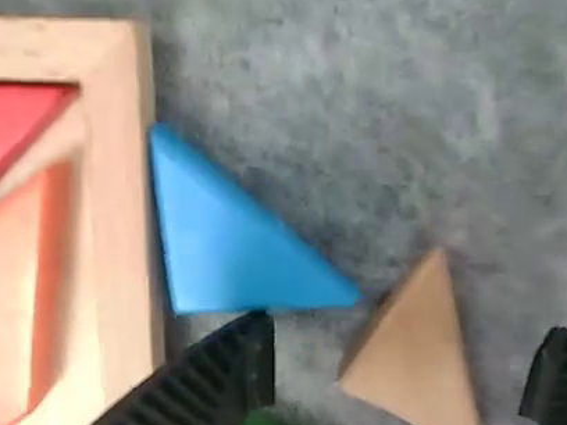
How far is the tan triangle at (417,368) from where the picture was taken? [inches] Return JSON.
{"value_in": 4.7}
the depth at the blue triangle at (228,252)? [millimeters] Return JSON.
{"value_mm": 114}
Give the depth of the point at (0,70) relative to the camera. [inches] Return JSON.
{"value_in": 4.4}
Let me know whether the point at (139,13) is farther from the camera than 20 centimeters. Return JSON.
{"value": false}
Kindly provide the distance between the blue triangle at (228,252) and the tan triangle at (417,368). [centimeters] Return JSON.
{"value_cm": 4.3}
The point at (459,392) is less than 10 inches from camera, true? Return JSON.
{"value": true}
